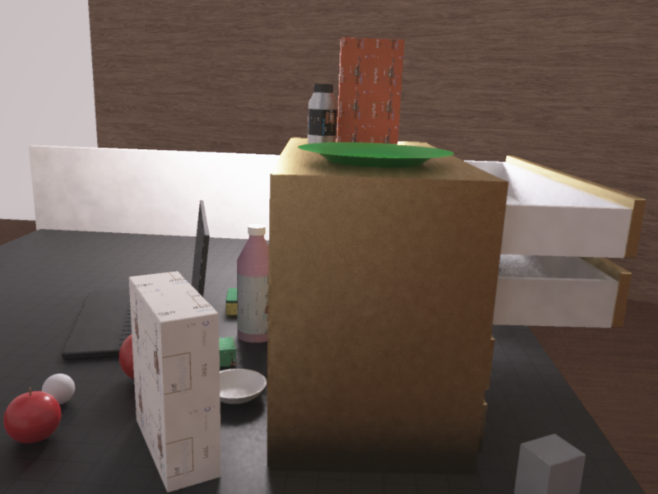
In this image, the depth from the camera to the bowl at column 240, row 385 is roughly 83.6 cm.
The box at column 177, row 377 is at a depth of 59.0 cm.
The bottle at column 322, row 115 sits 89.0 cm from the camera.
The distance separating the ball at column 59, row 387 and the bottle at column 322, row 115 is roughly 53.0 cm.
